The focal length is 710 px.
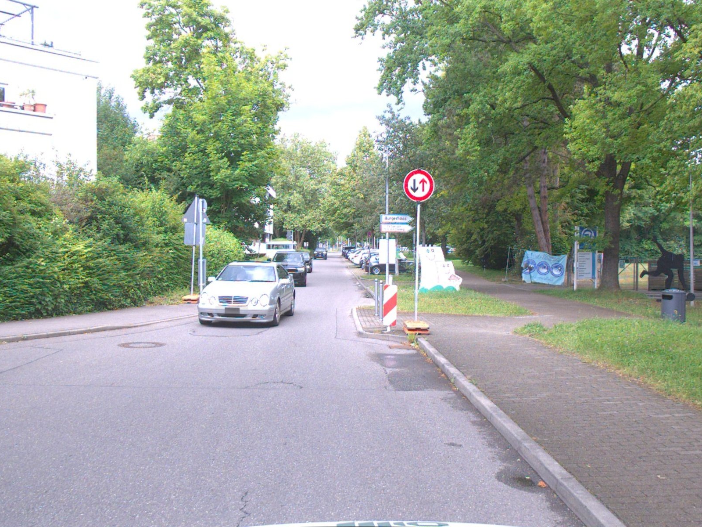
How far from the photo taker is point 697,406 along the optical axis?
21.5 ft

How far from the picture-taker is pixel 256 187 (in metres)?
36.2

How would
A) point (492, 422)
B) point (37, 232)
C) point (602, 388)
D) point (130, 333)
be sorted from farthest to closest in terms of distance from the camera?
point (37, 232) → point (130, 333) → point (602, 388) → point (492, 422)

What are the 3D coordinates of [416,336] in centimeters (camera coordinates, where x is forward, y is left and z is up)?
(1270, -117, -124)

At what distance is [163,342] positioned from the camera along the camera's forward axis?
12357 mm

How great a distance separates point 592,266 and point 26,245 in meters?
25.6

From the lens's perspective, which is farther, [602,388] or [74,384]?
[74,384]

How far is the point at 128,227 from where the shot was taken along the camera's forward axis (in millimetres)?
18405

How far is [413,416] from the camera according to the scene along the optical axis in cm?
686

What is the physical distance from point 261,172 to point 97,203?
20359 millimetres

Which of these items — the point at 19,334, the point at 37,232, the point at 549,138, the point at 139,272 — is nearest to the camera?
the point at 19,334

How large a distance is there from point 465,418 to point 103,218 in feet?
43.3

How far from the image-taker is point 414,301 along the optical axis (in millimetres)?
23053

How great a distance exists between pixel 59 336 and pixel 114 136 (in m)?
29.0

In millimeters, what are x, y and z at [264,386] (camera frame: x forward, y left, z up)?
(8400, 1021, -1382)

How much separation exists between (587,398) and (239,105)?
31.6 metres

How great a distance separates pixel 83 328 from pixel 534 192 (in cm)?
3371

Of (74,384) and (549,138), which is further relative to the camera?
(549,138)

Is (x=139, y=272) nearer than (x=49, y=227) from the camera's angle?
No

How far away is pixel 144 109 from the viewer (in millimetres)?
39710

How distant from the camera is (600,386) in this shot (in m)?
7.67

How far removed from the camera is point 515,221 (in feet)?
167

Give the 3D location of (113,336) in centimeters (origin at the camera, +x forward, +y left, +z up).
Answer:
(1306, 436, -127)
